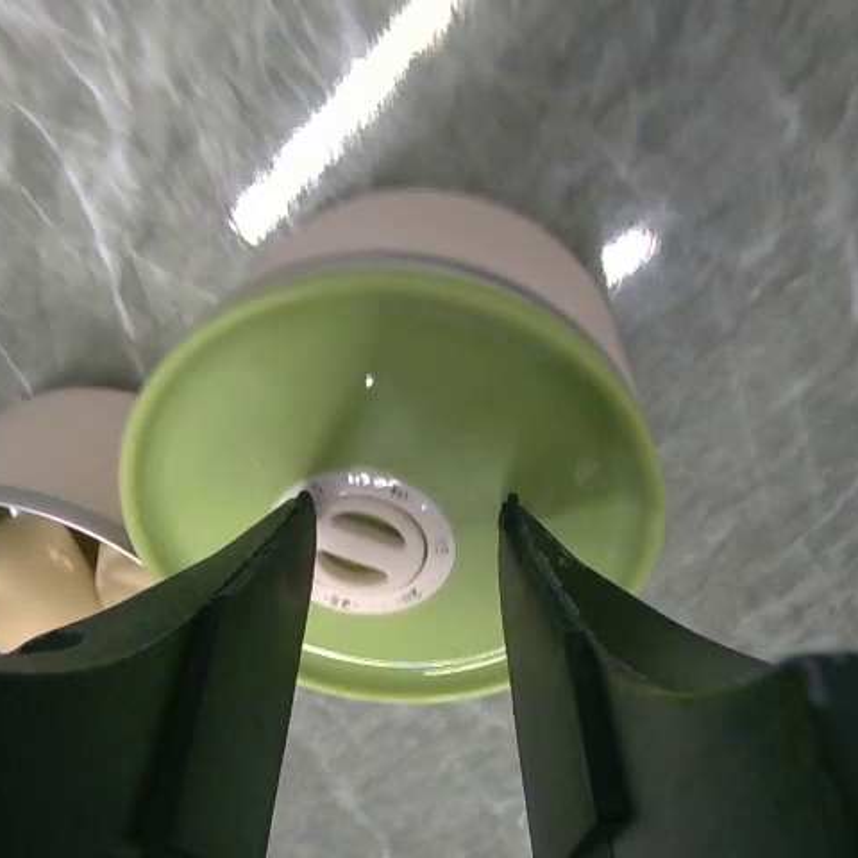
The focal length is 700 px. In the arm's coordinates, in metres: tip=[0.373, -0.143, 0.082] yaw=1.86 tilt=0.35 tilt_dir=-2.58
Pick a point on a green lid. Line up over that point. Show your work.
Green lid: at (429, 376)
Where the gripper would land: (405, 516)
Offset right in the picture ≈ 0.006 m
Offset up in the picture ≈ 0.034 m
Picture right, in the arm's axes = (cos(yaw), sin(yaw)) = (cos(1.86), sin(1.86)) = (-0.285, 0.958)
Picture up, in the arm's axes = (-sin(yaw), cos(yaw)) = (-0.958, -0.285)
Move = offset right * picture right + offset up * picture up = 0.006 * (-0.285, 0.958) + 0.034 * (-0.958, -0.285) = (-0.034, -0.004) m
New position = tip + move = (0.373, -0.143) + (-0.034, -0.004) = (0.339, -0.147) m
Length of the move = sqrt((-0.034)^2 + (-0.004)^2) = 0.034 m
Lined up before moving (within 0.02 m)? 0.034 >= 0.02, so no
